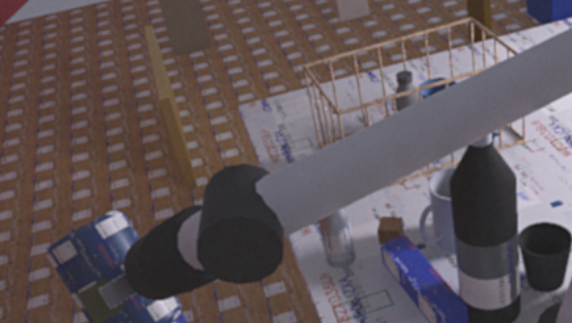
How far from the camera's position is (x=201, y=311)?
2.67 m

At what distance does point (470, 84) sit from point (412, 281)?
1.869ft

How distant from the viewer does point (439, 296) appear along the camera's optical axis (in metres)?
1.13

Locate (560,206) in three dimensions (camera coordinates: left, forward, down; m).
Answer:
(-0.463, 1.301, 0.076)

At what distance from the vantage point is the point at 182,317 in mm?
882

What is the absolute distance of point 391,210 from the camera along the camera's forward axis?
4.546 ft

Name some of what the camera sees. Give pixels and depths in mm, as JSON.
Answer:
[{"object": "box", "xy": [425, 285], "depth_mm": 1154}, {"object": "bottle", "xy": [337, 239], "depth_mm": 1254}, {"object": "cup", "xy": [545, 267], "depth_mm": 1107}]

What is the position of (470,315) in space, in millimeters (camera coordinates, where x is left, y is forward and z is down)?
(-263, 1114, 221)

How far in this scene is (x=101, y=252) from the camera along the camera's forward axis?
84.6 cm

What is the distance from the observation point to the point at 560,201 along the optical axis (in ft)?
4.31

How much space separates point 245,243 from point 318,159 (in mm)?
89

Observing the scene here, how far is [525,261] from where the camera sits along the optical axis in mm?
1131

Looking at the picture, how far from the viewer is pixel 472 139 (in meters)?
0.65

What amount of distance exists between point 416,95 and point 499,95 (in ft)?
2.61
